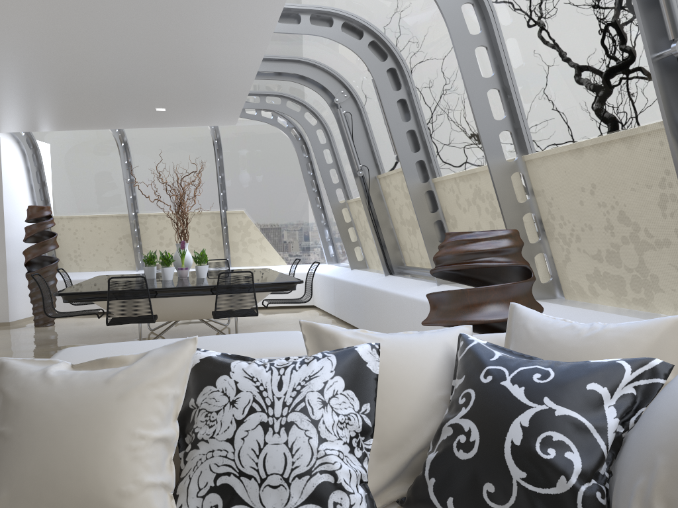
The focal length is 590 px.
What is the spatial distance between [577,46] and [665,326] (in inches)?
85.9

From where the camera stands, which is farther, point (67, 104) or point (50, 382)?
point (67, 104)

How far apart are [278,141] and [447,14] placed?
6.23 meters

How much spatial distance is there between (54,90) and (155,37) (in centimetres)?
224

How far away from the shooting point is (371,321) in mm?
6847

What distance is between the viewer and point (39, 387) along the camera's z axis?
1.47 meters

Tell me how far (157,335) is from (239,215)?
10.2 feet

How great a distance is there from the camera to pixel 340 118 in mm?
6787

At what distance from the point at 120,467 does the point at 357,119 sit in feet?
19.5

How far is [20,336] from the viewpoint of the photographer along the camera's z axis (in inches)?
314

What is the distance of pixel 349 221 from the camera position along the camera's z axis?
8572 millimetres

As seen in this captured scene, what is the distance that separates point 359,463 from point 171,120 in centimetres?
740

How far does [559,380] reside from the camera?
1.46 meters

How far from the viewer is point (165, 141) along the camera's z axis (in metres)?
9.83

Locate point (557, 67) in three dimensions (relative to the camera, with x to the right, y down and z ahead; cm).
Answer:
(130, -112, 350)

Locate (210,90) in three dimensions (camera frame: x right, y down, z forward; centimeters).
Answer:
(-144, -183, 657)

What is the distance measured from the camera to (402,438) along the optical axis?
64.6 inches

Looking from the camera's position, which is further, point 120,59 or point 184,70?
point 184,70

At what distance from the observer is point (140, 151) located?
390 inches

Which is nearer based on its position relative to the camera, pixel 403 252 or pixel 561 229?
pixel 561 229

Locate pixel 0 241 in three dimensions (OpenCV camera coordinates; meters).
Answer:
(-5.19, -0.19, 9.02)

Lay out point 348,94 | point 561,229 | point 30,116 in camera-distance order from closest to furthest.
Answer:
point 561,229, point 348,94, point 30,116

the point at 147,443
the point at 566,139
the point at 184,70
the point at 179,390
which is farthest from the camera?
the point at 184,70
